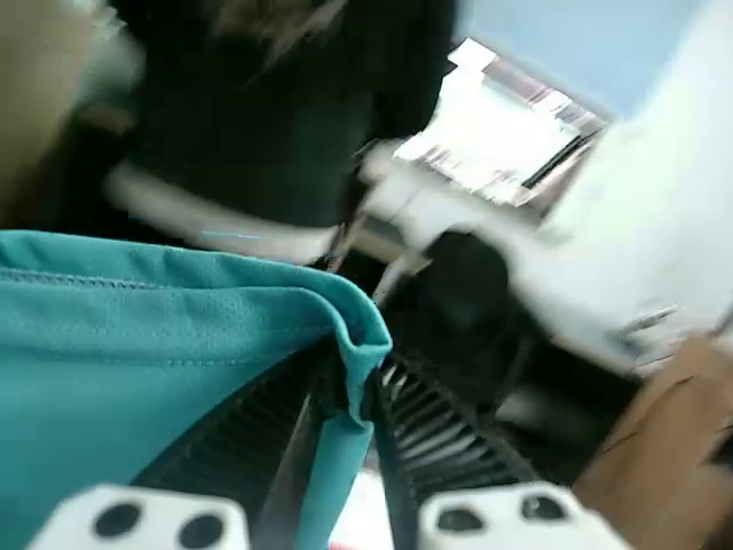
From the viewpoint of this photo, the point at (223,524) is 7.1 cm away.
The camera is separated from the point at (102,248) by 14.5 cm.
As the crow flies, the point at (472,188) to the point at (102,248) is 167.2 cm.
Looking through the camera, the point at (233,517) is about 7.1 cm away.
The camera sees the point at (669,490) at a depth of 116.0 cm.
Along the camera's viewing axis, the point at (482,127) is 169.3 cm out.
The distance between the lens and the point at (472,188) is 173.6 cm.
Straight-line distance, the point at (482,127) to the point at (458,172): 16.0 cm.
